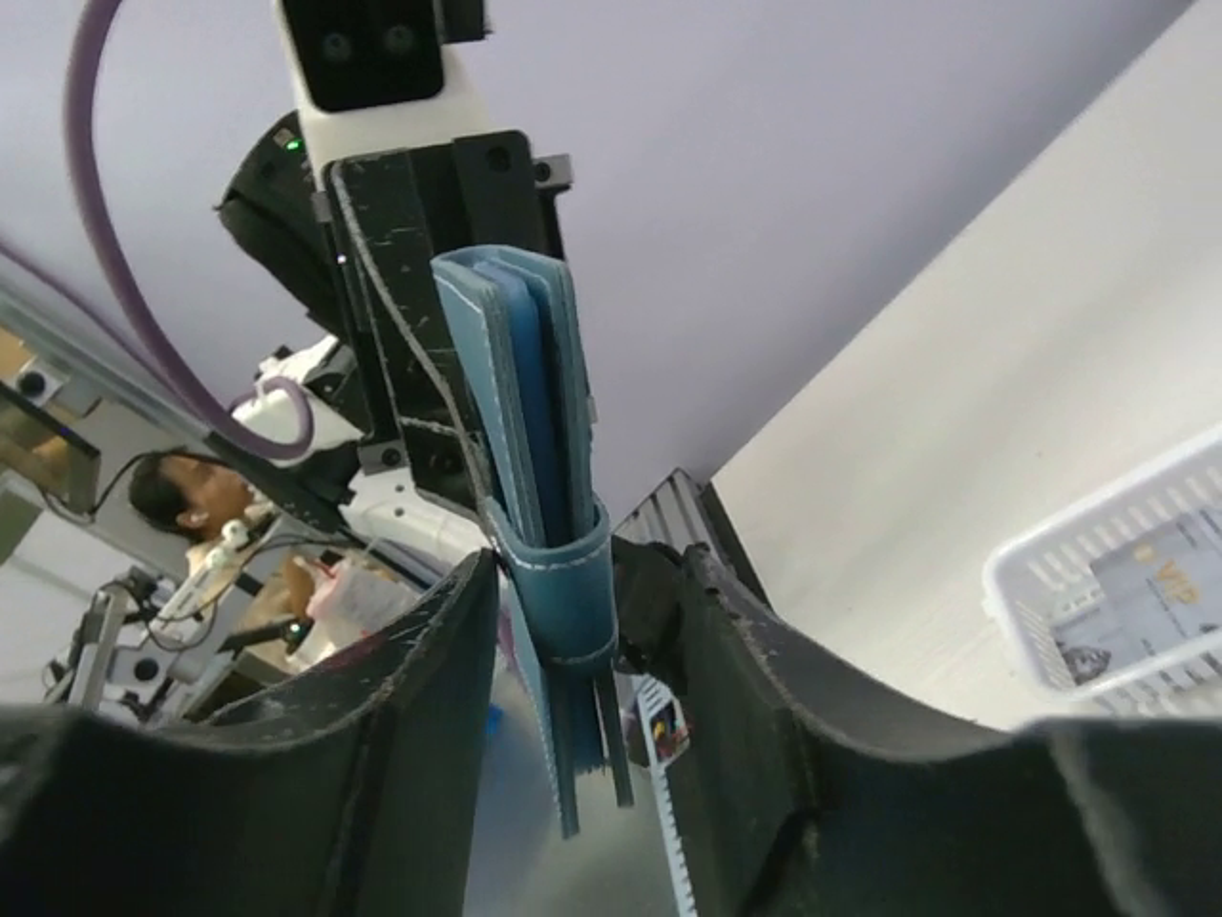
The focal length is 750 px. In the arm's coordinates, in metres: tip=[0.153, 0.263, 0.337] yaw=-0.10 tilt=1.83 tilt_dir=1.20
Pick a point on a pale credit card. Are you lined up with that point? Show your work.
Pale credit card: at (1146, 593)
Spot straight below the gripper: below the image
Gap right in the image ≈ 0.091 m
Gap up in the image ≈ 0.184 m
Image right, in the arm's axes = (cos(yaw), sin(yaw)) = (cos(-0.10), sin(-0.10)) = (0.995, -0.100)
Image up, in the arm's axes = (-sin(yaw), cos(yaw)) = (0.100, 0.995)
Move = gap right × image right + gap up × image up = 0.091 × (0.995, -0.100) + 0.184 × (0.100, 0.995) = (0.109, 0.174) m
Goal = tip + move = (0.153, 0.263) + (0.109, 0.174) = (0.262, 0.437) m
Distance to move = √(0.109² + 0.174²) = 0.205 m
Lined up (within 0.02 m)? 0.205 ≥ 0.02, so no
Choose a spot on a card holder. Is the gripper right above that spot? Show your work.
Card holder: at (526, 423)
Spot straight below the gripper: below the image
Gap right in the image ≈ 0.023 m
Gap up in the image ≈ -0.020 m (measured parallel to the ground, though from here the point appears above the landing spot)
Image right, in the arm's axes = (cos(yaw), sin(yaw)) = (cos(-0.10), sin(-0.10)) = (0.995, -0.100)
Image up, in the arm's axes = (-sin(yaw), cos(yaw)) = (0.100, 0.995)
Move = gap right × image right + gap up × image up = 0.023 × (0.995, -0.100) + (-0.020) × (0.100, 0.995) = (0.021, -0.022) m
Goal = tip + move = (0.153, 0.263) + (0.021, -0.022) = (0.174, 0.241) m
Distance to move = √(0.021² + (-0.022)²) = 0.030 m
Lined up (within 0.02 m)? 0.030 ≥ 0.02, so no
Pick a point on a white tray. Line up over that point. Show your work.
White tray: at (1032, 593)
Spot straight below the gripper: below the image
Gap right in the image ≈ 0.046 m
Gap up in the image ≈ 0.221 m
Image right, in the arm's axes = (cos(yaw), sin(yaw)) = (cos(-0.10), sin(-0.10)) = (0.995, -0.100)
Image up, in the arm's axes = (-sin(yaw), cos(yaw)) = (0.100, 0.995)
Move = gap right × image right + gap up × image up = 0.046 × (0.995, -0.100) + 0.221 × (0.100, 0.995) = (0.068, 0.215) m
Goal = tip + move = (0.153, 0.263) + (0.068, 0.215) = (0.221, 0.478) m
Distance to move = √(0.068² + 0.215²) = 0.225 m
Lined up before the move (within 0.02 m)? 0.225 ≥ 0.02, so no
